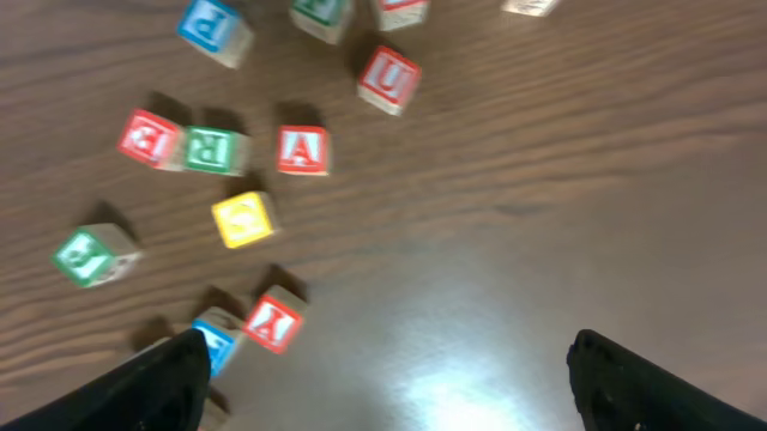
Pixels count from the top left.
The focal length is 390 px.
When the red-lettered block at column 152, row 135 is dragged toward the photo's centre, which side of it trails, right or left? Left.
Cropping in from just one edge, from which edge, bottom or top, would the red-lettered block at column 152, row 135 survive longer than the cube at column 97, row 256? Bottom.
